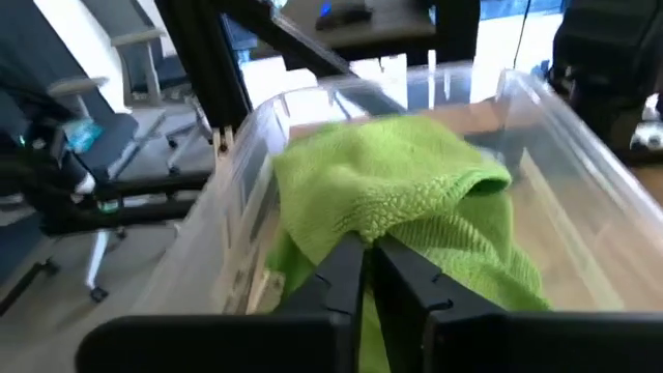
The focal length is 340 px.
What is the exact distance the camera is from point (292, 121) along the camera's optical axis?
0.256m

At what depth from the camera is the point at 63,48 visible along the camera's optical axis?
1.643 metres

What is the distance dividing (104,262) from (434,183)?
1889 millimetres

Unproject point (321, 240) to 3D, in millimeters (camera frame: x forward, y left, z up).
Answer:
(118, 6, -19)

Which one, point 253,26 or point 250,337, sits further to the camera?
point 253,26

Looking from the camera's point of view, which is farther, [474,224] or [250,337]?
[474,224]

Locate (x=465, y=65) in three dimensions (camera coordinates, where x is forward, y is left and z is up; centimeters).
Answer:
(23.8, -9.0, 8.6)

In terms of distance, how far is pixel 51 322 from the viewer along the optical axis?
1365 millimetres

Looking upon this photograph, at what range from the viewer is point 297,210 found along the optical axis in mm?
136

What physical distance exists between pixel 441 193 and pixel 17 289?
2082 mm

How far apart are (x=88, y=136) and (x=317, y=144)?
169.8 centimetres

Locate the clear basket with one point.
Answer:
[565,118]

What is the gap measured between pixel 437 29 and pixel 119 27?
1806 mm

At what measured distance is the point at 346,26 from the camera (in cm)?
68.0

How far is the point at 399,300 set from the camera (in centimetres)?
7.3

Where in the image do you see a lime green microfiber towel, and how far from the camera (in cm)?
(403, 197), 10.6 cm

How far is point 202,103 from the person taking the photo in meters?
0.291

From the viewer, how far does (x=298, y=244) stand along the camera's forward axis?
0.131m

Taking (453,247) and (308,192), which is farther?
(308,192)
